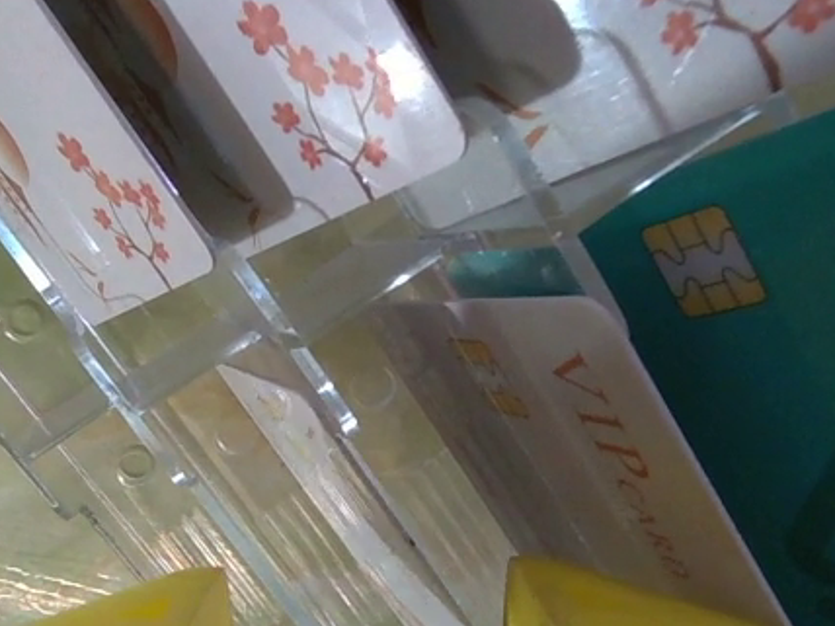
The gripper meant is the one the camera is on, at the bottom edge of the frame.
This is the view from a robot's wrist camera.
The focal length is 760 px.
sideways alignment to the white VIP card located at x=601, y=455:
24 millimetres right
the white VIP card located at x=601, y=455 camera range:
80 millimetres
